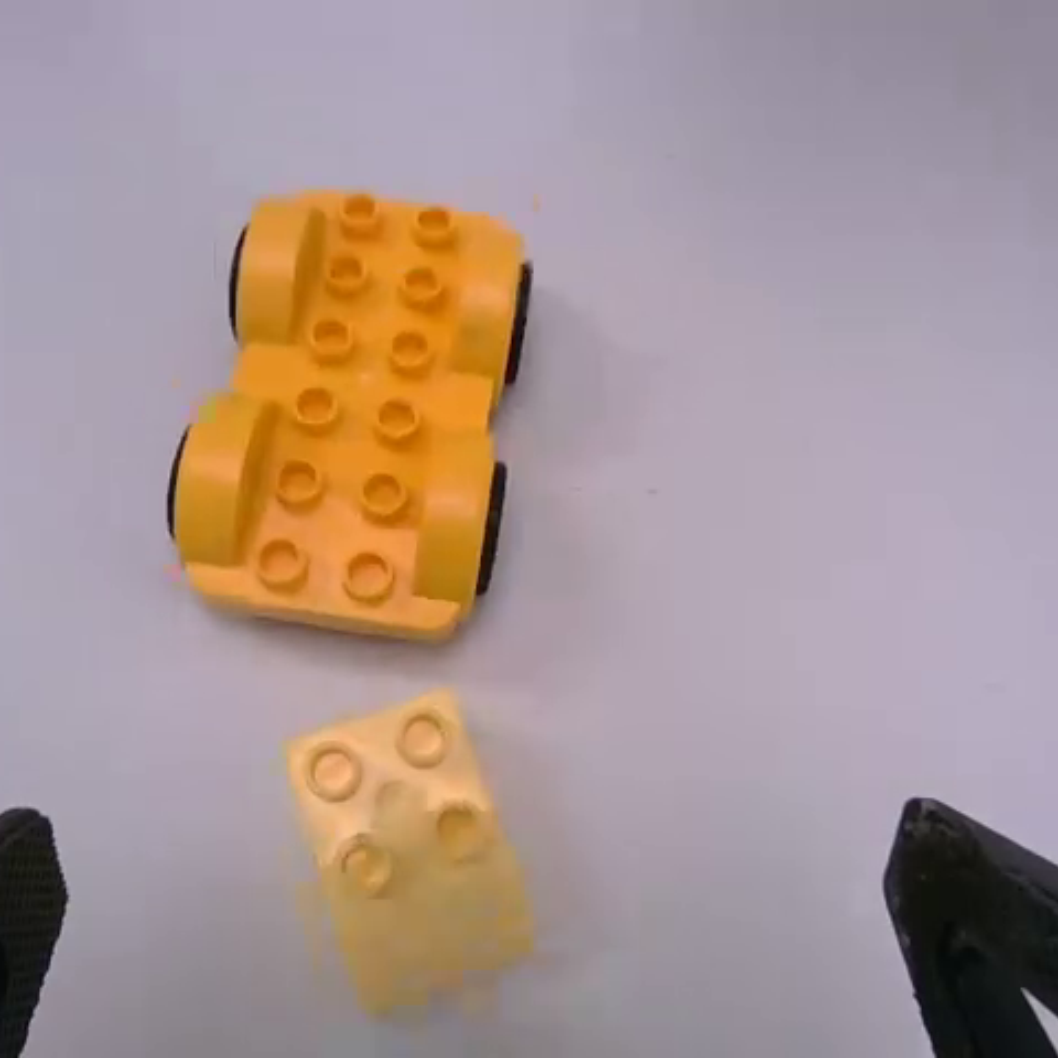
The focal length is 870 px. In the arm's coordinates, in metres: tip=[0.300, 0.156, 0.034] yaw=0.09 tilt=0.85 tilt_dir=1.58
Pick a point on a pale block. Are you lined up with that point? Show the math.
Pale block: pixel (404, 851)
Where the gripper would land, going straight down: (443, 871)
Error right in the picture ≈ -0.007 m
Error up in the picture ≈ 0.003 m
Picture right, in the arm's axes = (cos(yaw), sin(yaw)) = (cos(0.09), sin(0.09)) = (0.996, 0.090)
Picture up, in the arm's axes = (-sin(yaw), cos(yaw)) = (-0.090, 0.996)
Move = error right × picture right + error up × picture up = -0.007 × (0.996, 0.090) + 0.003 × (-0.090, 0.996) = (-0.007, 0.002) m
Target = tip + move = (0.300, 0.156) + (-0.007, 0.002) = (0.293, 0.158) m
Length of the move = √((-0.007)² + 0.002²) = 0.007 m
Lined up (within 0.02 m)? 0.007 < 0.02, so yes
